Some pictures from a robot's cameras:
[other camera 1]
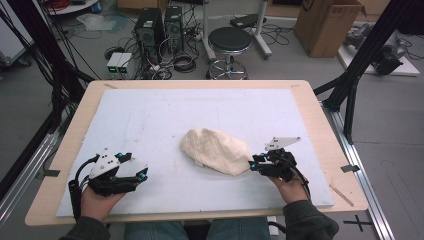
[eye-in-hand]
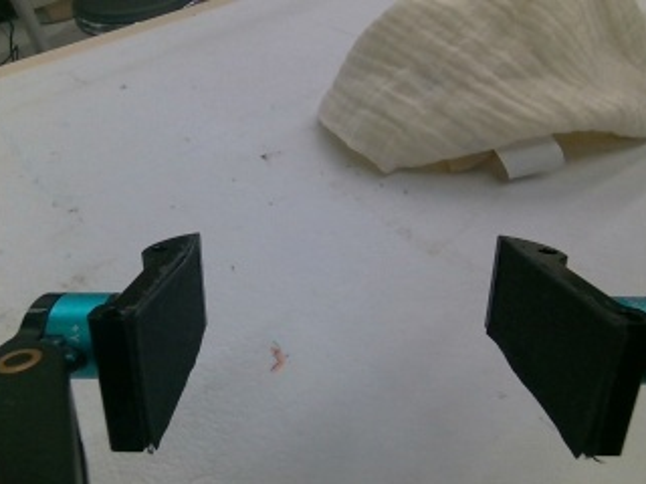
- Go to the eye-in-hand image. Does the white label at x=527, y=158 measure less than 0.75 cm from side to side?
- No
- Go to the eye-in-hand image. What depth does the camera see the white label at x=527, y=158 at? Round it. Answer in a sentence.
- The camera depth at the white label at x=527, y=158 is 25 cm.
